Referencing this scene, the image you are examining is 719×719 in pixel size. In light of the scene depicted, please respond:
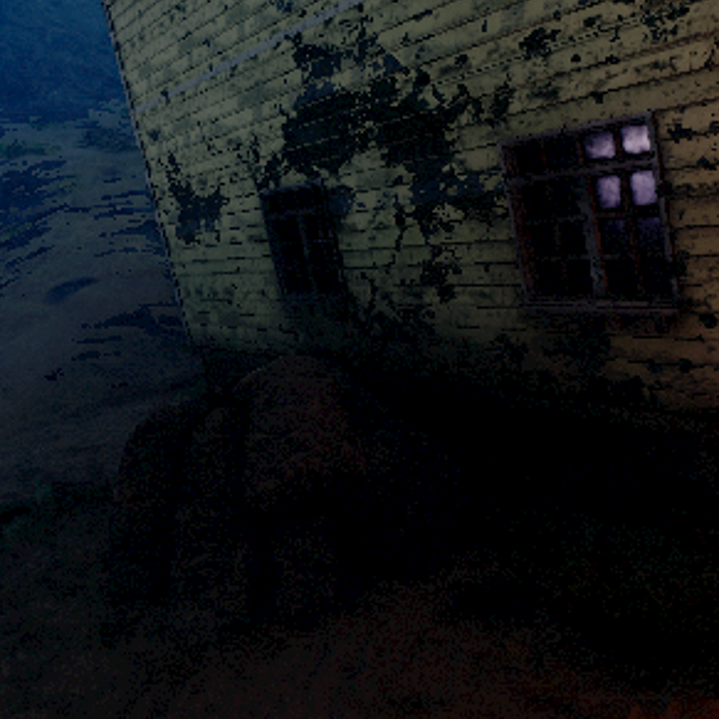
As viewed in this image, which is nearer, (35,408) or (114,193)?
(35,408)

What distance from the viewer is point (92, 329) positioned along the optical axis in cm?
1825

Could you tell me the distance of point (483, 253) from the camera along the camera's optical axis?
25.2 feet

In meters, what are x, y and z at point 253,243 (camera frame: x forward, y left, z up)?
(10.74, 1.51, 1.63)

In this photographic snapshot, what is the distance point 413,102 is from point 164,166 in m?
5.70

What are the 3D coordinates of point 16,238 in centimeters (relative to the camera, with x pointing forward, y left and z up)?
(2525, 1178, 417)

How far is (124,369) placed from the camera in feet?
54.8

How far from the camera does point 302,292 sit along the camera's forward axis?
33.7ft

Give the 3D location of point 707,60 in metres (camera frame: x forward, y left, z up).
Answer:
(5.63, -2.26, 2.02)

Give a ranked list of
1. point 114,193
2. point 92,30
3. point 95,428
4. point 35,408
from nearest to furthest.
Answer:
point 95,428, point 35,408, point 114,193, point 92,30

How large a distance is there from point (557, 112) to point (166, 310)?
557 inches

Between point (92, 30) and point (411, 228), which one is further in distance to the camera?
point (92, 30)

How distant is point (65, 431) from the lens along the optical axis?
13458 mm

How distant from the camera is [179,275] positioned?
12847 mm

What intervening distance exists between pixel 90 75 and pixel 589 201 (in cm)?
4283

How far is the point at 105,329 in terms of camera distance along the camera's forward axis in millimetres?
18257

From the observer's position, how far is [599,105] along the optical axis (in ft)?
20.7

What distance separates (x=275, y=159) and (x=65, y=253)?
15.5m

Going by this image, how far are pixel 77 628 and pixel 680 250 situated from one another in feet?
19.4

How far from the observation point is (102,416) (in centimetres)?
1391

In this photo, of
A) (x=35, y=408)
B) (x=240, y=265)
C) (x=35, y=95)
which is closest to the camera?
(x=240, y=265)

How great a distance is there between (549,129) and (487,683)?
4212 mm

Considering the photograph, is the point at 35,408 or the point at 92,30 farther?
the point at 92,30
